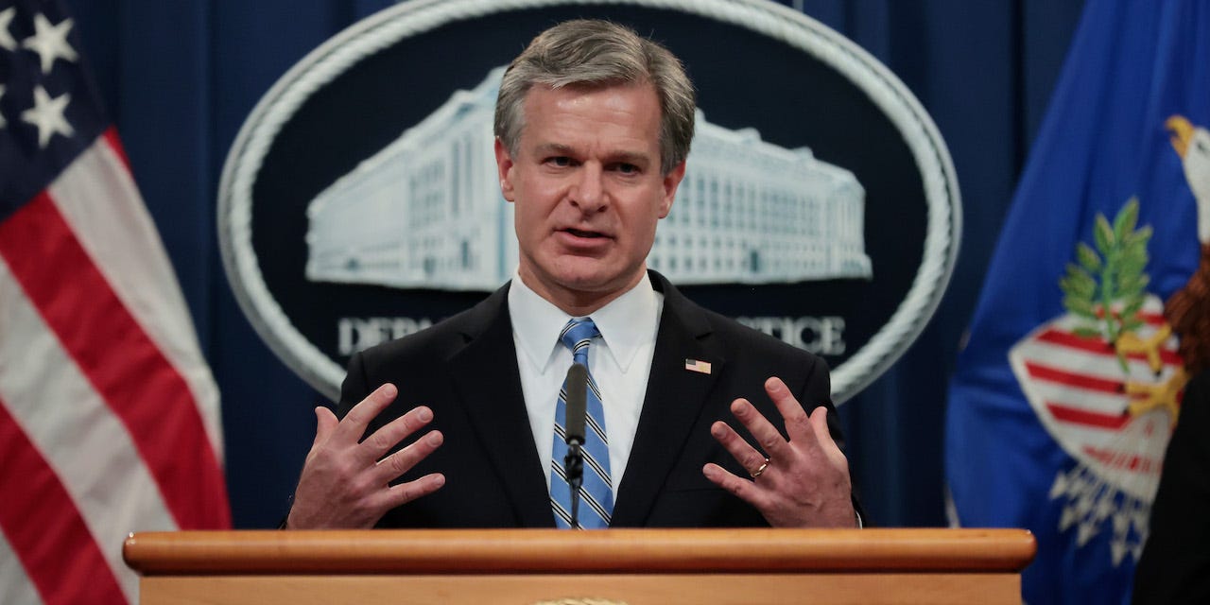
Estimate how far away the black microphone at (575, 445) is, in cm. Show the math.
Opposite edges: (576, 362), (576, 529)
True span across the view ~ 13.8 cm
Span in the image = 529 - 362 = 167 px
Focal length ~ 5040 px
Depth = focal length * true span / span in the image = 5040 * 13.8 / 167 = 416.5 cm
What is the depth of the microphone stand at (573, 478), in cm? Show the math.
Opposite edges: (574, 438), (574, 529)
True span across the view ~ 7.5 cm
Span in the image = 529 - 438 = 91 px
Depth = focal length * true span / span in the image = 5040 * 7.5 / 91 = 415.4 cm
